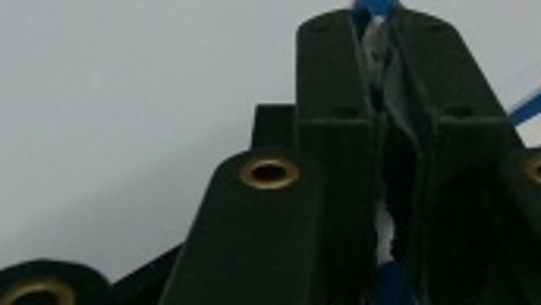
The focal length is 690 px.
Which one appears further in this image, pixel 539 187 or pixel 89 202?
pixel 89 202

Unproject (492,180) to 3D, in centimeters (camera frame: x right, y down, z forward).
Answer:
(2.6, 0.3, 7.9)

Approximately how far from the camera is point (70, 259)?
203mm

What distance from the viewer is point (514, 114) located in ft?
0.805

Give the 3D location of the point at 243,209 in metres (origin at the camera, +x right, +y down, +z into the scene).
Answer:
(-0.003, 0.006, 0.072)

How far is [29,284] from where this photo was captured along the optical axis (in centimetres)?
6.7

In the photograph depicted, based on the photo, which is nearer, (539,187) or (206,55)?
(539,187)

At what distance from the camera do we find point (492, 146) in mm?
82

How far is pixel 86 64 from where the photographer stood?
23.8 cm

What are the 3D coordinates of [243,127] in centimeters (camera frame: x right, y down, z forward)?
(-0.9, -0.9, 23.1)

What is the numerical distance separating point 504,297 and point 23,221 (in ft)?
0.526

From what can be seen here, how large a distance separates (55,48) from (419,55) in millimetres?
174

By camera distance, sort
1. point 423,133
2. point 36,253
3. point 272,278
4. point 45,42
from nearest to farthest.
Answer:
point 272,278 → point 423,133 → point 36,253 → point 45,42

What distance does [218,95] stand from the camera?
9.32 inches

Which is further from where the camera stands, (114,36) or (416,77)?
(114,36)

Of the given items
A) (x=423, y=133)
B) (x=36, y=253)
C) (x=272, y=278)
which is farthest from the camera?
(x=36, y=253)

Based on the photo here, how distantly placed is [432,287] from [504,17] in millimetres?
213

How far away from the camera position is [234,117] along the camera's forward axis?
0.764 feet

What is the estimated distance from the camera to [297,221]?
2.76 inches

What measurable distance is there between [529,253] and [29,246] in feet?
0.543

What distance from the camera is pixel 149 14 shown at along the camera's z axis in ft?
0.829

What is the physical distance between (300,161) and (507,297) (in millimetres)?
29

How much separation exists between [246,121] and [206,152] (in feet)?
0.061
